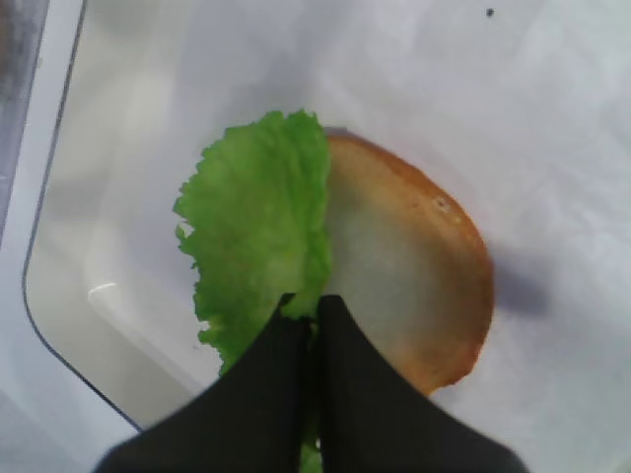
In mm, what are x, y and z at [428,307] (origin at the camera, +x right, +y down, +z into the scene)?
(34, 27, 149)

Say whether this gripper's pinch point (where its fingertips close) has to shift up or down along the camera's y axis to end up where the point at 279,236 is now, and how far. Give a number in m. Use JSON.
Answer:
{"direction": "up", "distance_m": 0.021}

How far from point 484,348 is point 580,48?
9.5 centimetres

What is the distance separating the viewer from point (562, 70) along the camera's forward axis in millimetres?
134

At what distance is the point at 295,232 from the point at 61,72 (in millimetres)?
157

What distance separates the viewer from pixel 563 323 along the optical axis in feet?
0.487

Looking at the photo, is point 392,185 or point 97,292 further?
point 97,292

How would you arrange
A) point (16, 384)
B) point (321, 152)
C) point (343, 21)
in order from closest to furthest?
point (321, 152) < point (343, 21) < point (16, 384)

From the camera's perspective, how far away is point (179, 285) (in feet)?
0.700

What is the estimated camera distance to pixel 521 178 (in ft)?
0.474

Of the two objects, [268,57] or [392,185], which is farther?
[268,57]

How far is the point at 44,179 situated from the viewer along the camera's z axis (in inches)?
8.28

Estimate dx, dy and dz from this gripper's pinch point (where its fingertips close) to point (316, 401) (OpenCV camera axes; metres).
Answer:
(0.000, 0.016, -0.011)

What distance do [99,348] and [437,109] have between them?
0.192 metres

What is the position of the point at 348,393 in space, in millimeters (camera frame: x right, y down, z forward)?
(5, 26, 74)

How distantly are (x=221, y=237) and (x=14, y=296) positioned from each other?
0.623ft

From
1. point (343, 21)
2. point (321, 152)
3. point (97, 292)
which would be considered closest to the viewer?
point (321, 152)

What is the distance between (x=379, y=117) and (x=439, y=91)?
0.067ft

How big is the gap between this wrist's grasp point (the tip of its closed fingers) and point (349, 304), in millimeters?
40

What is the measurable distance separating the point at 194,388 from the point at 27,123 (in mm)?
154

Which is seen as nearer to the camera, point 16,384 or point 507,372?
point 507,372

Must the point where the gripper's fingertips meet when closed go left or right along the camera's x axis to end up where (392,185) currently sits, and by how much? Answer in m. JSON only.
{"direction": "right", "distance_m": 0.023}

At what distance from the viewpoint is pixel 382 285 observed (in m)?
0.154

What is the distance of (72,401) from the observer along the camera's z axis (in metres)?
0.269

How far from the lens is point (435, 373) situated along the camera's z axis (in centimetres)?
15.3

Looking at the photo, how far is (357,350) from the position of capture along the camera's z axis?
89 millimetres

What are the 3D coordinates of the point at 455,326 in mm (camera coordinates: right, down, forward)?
(42, 32, 147)
